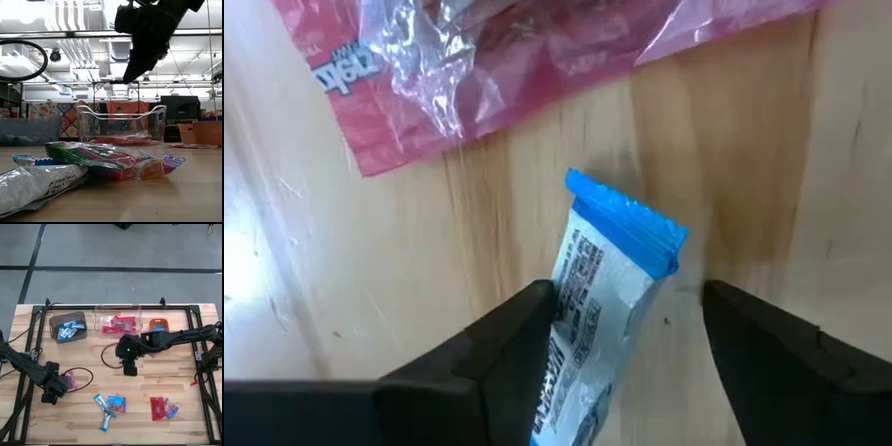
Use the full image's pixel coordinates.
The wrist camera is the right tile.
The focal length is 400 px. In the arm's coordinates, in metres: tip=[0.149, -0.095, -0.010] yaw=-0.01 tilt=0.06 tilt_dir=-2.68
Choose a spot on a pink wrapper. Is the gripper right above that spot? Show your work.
Pink wrapper: pixel (479, 62)
Going straight down, the gripper lands at: (629, 297)
Error right in the picture ≈ -0.034 m
Error up in the picture ≈ 0.060 m
Picture right, in the arm's axes = (cos(yaw), sin(yaw)) = (cos(-0.01), sin(-0.01)) = (1.000, -0.010)
Picture up, in the arm's axes = (-sin(yaw), cos(yaw)) = (0.010, 1.000)
Move = error right · picture right + error up · picture up = -0.034 · (1.000, -0.010) + 0.060 · (0.010, 1.000) = (-0.033, 0.060) m
New position = tip + move = (0.149, -0.095) + (-0.033, 0.060) = (0.116, -0.035) m
Length of the move = √((-0.033)² + 0.060²) = 0.068 m
Lined up (within 0.02 m)? 0.068 ≥ 0.02, so no
